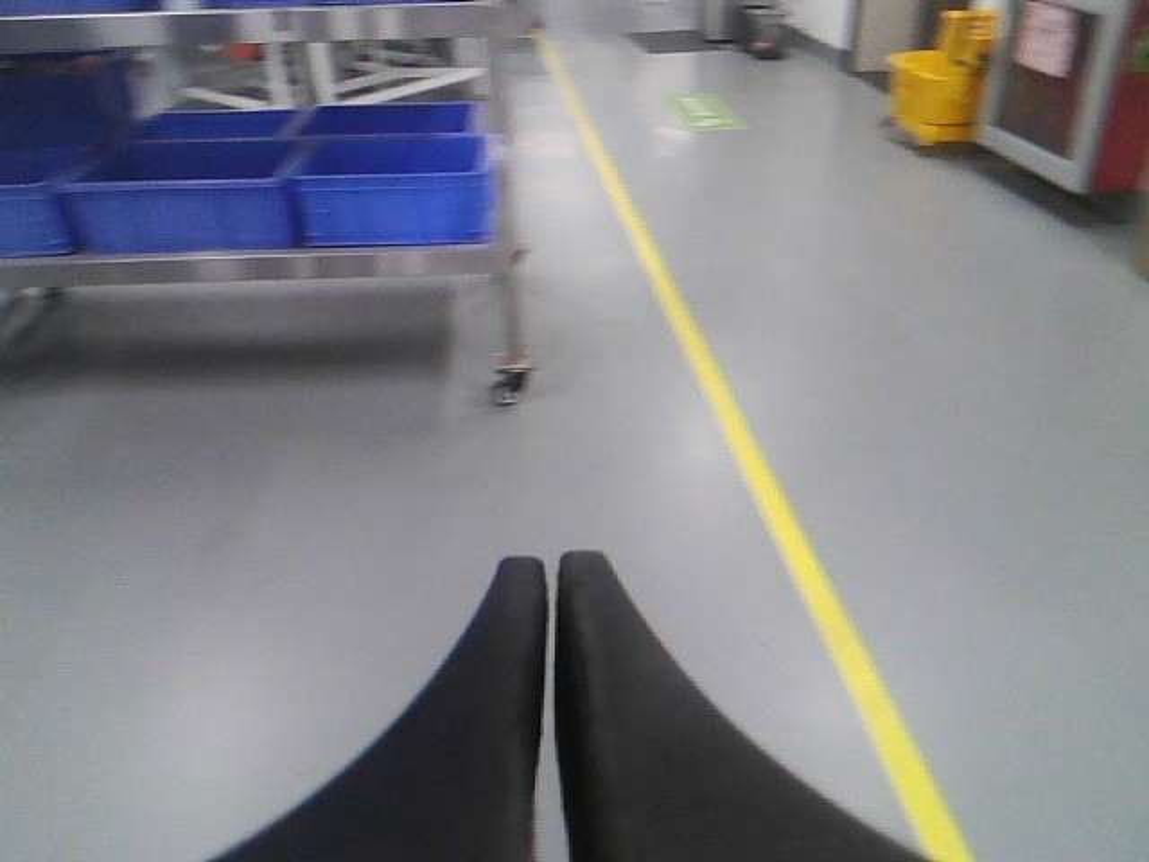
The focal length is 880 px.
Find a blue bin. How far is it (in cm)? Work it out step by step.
Location: (189, 196)
Endpoints: (65, 199), (288, 193)
Size in the image = sqrt((288 - 65)**2 + (199 - 193)**2) = 223 px
Actual size ~ 49.1 cm
Distance = focal length * actual size / size in the image = 880 * 49.1 / 223 = 193.8 cm
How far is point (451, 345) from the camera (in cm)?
206.5
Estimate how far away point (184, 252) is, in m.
2.002
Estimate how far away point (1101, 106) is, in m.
2.936
